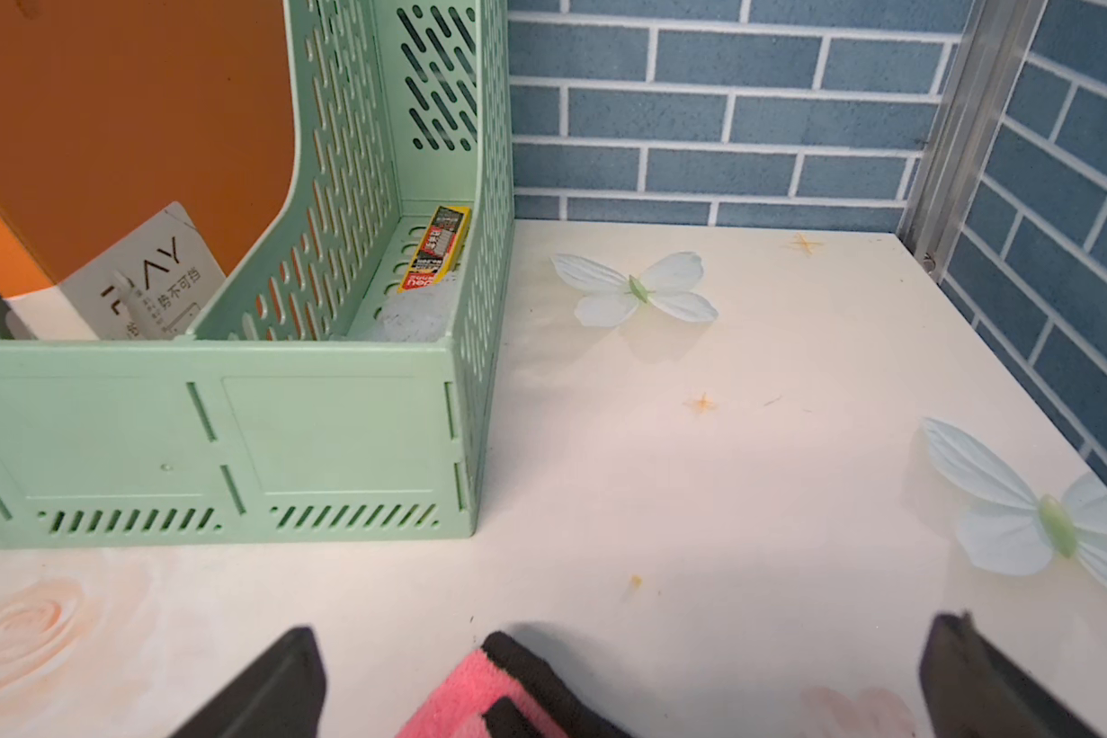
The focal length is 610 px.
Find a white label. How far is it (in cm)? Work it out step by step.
Position in the image: (139, 291)
Endpoints: (92, 329), (207, 247)
Apparent size = √((207 − 92)² + (329 − 247)²) = 141 px
Actual size ≈ 5.4 cm
Distance from the camera = focal length × actual size / apparent size = 610 × 5.4 / 141 = 23.4 cm
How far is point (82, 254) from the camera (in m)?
0.198
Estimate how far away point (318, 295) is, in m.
0.296
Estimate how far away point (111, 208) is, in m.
0.210
